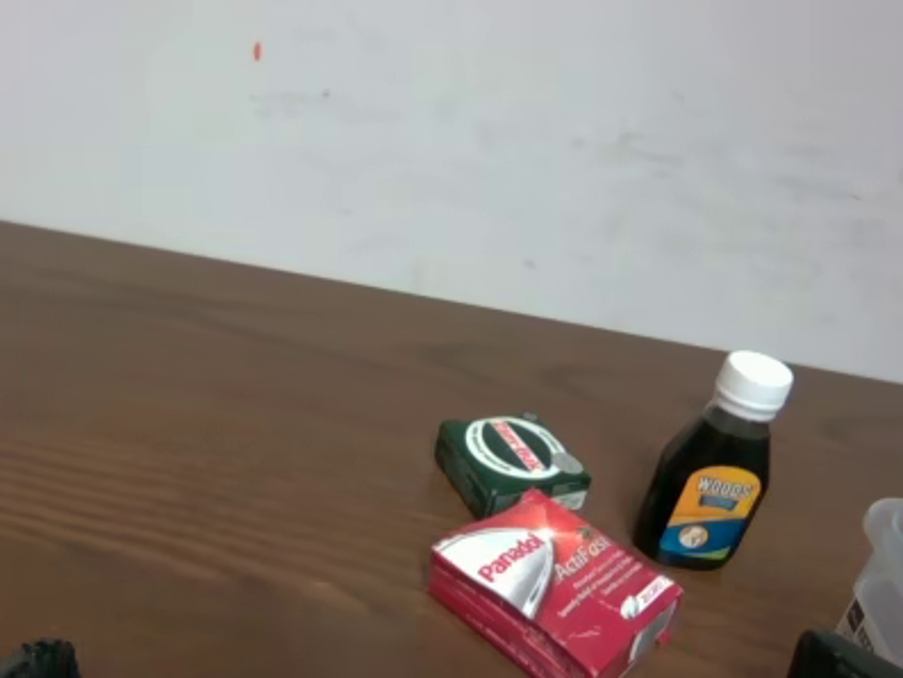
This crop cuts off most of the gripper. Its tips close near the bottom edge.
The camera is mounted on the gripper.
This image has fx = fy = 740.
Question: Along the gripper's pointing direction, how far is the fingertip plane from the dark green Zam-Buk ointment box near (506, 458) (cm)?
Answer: Close to 26.8 centimetres.

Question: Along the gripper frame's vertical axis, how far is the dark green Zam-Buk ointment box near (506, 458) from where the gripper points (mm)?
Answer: Go 121 millimetres down.

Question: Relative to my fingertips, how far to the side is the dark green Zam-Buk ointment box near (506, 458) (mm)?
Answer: Roughly 46 millimetres right.

